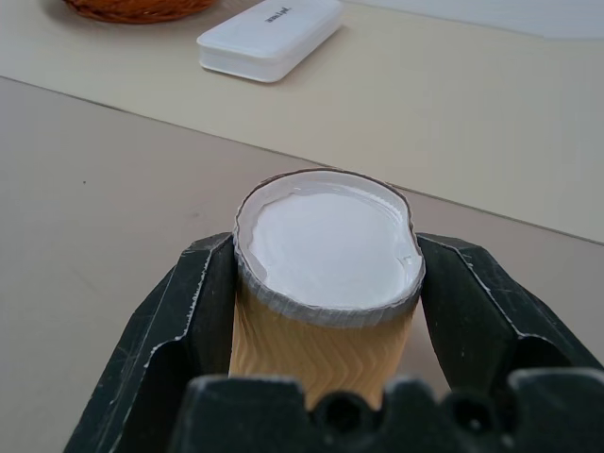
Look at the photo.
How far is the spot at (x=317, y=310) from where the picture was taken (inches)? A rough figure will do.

3

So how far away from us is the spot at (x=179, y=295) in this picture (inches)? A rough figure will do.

3

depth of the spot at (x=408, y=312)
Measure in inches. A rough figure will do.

3

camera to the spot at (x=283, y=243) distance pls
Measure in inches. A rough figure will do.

4

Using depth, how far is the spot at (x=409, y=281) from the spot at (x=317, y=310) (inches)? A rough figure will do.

1

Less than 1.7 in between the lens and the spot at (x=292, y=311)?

no

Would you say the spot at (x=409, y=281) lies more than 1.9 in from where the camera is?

yes

